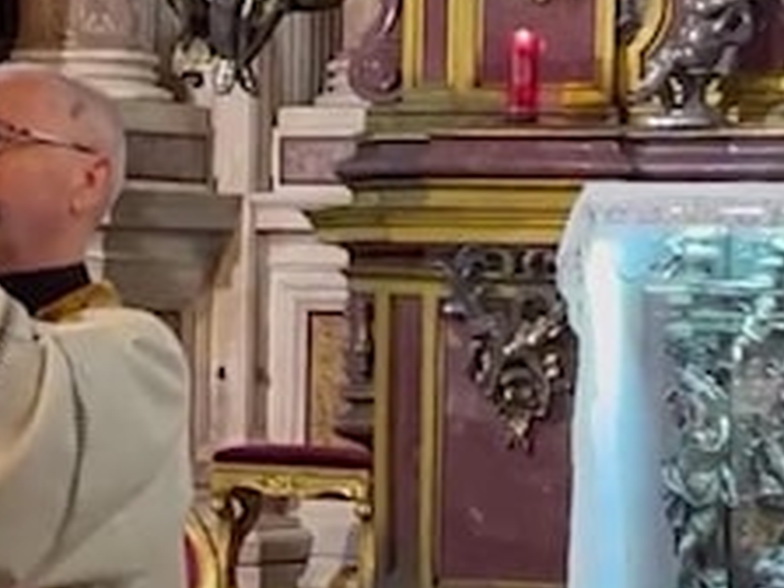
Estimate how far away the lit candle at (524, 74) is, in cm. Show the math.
Opposite edges: (525, 27), (522, 121)
Actual size ≈ 19.2 cm
Size in the image = √((525 − 522)² + (121 − 27)²) = 94 px
Focal length ≈ 3510 px
Depth = focal length × actual size ÷ size in the image = 3510 × 19.2 ÷ 94 = 716.9 cm
